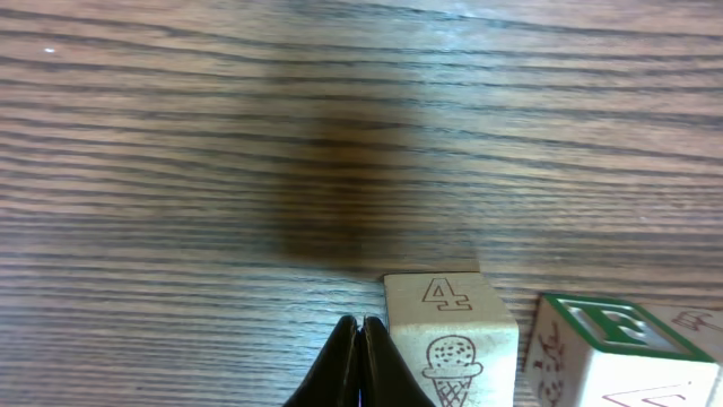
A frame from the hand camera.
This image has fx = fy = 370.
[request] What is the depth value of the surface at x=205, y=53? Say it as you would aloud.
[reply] ten centimetres
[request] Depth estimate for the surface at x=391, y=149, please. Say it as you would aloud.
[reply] ten centimetres
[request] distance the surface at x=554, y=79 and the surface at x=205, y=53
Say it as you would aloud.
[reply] ten centimetres
